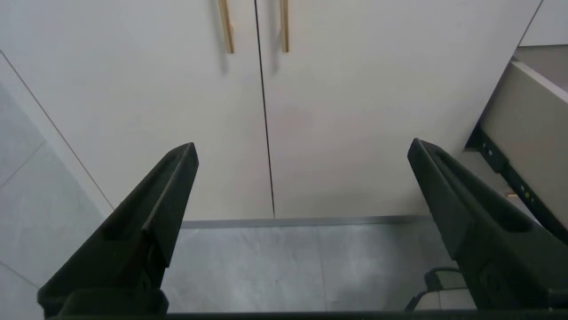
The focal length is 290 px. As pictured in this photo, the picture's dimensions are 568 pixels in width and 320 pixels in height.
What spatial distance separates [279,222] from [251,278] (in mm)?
180

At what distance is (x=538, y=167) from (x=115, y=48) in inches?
25.82

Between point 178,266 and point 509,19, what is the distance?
0.851 m

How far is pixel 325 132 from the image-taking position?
537 millimetres

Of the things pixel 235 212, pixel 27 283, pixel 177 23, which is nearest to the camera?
pixel 177 23

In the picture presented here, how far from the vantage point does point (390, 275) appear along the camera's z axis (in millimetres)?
735

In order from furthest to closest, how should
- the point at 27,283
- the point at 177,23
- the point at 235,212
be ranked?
the point at 235,212
the point at 27,283
the point at 177,23

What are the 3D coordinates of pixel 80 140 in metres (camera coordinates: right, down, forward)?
(-0.379, -0.043, 0.538)

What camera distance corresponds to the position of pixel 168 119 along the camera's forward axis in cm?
50.8

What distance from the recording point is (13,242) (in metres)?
0.472

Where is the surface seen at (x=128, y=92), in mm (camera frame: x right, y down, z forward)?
(-250, -116, 468)

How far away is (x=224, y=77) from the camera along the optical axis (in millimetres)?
454

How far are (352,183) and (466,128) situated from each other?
0.809 feet

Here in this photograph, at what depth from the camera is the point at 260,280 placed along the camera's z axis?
29.09 inches

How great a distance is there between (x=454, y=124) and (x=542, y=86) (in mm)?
139

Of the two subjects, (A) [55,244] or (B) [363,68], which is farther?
(A) [55,244]

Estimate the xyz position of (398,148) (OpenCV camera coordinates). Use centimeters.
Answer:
(23.4, -3.0, 57.5)

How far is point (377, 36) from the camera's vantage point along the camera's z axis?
0.412 metres

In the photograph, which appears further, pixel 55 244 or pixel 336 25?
pixel 55 244

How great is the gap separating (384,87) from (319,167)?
21.0cm

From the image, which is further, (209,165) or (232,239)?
(232,239)

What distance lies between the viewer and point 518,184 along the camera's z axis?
471 millimetres

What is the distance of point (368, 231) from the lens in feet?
2.751
